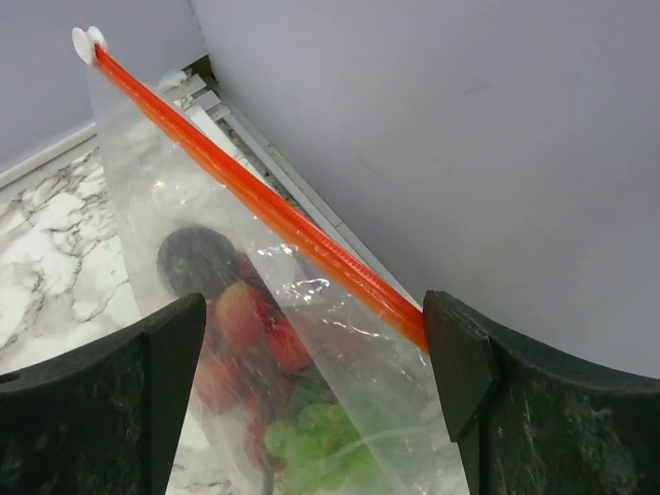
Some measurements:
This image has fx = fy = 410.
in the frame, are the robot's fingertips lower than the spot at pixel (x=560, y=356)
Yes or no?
No.
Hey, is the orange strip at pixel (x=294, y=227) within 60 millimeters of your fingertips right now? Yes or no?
Yes.
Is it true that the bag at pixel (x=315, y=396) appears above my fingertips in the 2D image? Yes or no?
No.
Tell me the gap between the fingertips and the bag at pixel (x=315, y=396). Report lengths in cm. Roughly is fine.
About 10 centimeters.
